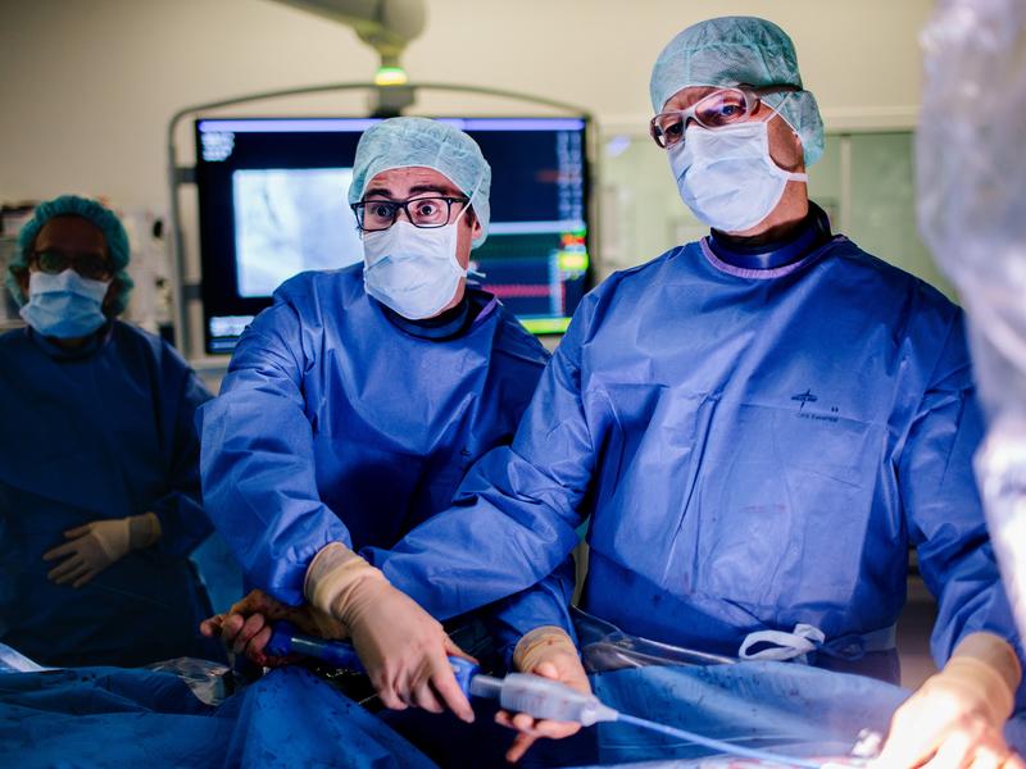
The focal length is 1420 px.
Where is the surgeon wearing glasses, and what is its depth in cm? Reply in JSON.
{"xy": [371, 410], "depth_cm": 189.8}
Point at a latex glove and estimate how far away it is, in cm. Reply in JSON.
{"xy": [387, 633], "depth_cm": 151.9}
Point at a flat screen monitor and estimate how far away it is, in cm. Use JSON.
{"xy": [316, 218], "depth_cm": 304.1}
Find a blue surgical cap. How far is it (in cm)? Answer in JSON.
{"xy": [740, 67], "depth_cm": 167.0}
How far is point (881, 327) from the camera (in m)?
1.58
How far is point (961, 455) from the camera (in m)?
1.50
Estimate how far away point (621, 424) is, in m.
1.69
